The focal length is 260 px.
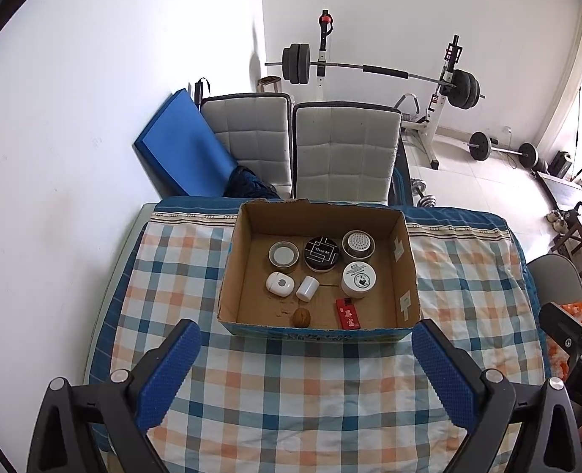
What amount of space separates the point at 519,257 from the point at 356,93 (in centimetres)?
189.7

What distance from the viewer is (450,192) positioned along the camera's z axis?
165.6cm

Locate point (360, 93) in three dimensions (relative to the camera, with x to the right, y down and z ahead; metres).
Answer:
(0.570, -1.217, 1.879)

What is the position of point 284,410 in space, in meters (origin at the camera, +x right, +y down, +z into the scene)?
(-0.015, 0.298, 0.370)

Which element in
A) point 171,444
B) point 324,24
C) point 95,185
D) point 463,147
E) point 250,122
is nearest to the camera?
point 171,444

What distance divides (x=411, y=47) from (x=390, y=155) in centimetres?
146.0

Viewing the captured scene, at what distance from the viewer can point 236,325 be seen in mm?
375

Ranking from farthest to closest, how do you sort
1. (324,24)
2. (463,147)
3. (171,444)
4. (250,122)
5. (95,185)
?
(463,147) → (324,24) → (250,122) → (95,185) → (171,444)

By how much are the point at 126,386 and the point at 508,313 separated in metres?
0.690

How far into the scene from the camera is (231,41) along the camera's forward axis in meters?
1.119

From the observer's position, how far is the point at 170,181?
767 mm

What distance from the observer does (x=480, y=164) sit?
187.7cm

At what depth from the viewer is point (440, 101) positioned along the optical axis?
62.75 inches

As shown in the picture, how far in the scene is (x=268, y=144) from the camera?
3.233ft

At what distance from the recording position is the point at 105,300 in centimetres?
52.5

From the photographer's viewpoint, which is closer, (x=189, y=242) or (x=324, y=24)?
(x=189, y=242)

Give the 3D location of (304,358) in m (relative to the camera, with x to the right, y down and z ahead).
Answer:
(0.023, 0.218, 0.425)

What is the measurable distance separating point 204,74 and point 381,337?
118.9 cm

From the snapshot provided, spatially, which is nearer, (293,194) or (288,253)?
(288,253)

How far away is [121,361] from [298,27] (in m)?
2.299

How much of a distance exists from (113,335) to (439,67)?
8.310 feet

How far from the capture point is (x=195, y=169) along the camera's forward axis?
853 millimetres

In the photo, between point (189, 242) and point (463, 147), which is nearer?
point (189, 242)
